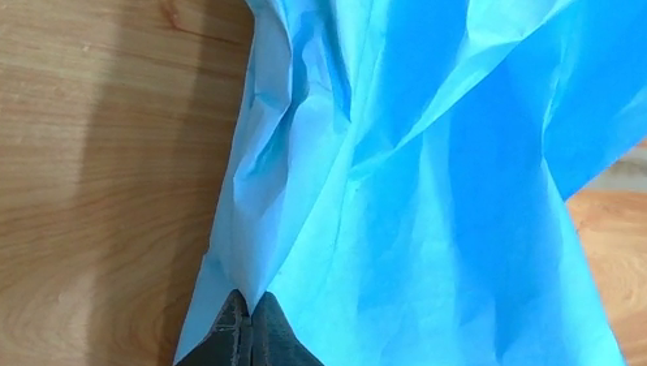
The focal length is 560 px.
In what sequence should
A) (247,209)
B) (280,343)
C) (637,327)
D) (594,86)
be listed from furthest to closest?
(637,327) → (594,86) → (247,209) → (280,343)

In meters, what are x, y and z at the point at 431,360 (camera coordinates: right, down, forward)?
(0.037, 0.062, 0.197)

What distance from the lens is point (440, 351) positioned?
0.645ft

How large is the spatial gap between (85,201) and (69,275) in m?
0.022

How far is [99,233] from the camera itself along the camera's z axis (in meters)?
0.154

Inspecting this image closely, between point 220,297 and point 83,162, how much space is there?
0.053 metres

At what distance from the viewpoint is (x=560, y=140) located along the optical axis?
219 millimetres

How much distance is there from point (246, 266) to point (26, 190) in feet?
0.207

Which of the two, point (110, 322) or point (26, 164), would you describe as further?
point (110, 322)

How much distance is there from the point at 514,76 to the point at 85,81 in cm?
14.5

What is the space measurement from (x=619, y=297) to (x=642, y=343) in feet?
0.249

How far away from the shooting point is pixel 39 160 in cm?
14.1

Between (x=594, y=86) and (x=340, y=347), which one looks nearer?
(x=340, y=347)

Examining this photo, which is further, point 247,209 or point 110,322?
point 110,322

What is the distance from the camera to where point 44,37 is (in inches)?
5.38

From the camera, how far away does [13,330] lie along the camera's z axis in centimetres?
14.3

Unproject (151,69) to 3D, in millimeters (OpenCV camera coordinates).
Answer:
(-48, -32, 156)

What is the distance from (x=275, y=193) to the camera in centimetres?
13.1

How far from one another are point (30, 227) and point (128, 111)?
41mm

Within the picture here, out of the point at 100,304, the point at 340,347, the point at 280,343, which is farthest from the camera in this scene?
the point at 340,347

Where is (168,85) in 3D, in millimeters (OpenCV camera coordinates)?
(-45, -28, 160)

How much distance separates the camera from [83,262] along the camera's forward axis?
153mm

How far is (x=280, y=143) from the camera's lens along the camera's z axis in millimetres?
138
